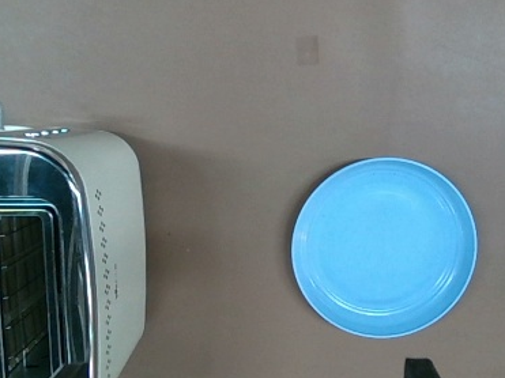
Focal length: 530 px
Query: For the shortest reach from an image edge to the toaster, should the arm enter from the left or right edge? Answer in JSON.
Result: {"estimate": "left"}
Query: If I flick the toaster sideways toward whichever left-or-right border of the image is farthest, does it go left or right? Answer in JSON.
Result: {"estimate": "right"}
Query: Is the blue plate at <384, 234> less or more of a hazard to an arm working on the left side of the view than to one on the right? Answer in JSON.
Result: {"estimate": "less"}
